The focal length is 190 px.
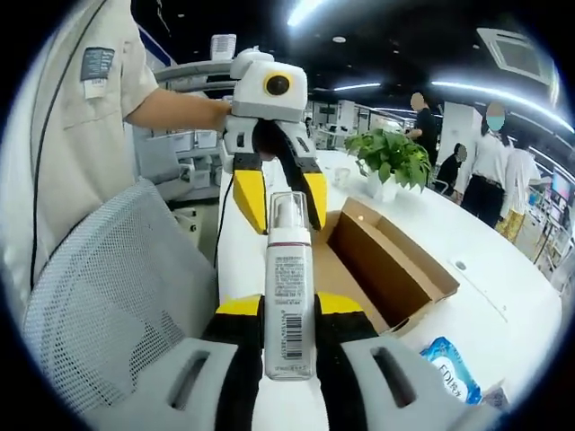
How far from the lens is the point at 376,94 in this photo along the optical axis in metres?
4.63

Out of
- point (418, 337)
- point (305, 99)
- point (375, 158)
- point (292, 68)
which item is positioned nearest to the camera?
point (292, 68)

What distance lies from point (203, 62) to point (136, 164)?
1.39m

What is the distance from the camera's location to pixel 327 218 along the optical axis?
0.42m

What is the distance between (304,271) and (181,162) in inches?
96.26

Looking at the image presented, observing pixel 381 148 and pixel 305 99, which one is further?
pixel 381 148

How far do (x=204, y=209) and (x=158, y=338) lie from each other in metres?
2.25

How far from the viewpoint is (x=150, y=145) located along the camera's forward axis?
1.56 meters

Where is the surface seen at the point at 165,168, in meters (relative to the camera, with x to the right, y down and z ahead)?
(-1.363, -0.490, 1.752)

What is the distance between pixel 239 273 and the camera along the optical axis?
1.184ft

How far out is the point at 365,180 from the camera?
3.234ft

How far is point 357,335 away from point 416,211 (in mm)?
785

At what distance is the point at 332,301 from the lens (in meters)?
0.09

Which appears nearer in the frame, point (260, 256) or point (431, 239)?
point (260, 256)

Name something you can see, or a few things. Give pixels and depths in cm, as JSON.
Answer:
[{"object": "potted plant", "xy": [391, 158], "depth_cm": 60.8}, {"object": "brown cardboard shoe box", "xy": [386, 260], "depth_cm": 29.1}, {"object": "white pump bottle", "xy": [289, 296], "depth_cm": 9.9}]

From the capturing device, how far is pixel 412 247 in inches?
15.04

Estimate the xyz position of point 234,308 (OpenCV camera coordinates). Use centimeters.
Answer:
(-2.7, 4.8, 8.4)

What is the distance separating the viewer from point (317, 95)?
17.464 feet
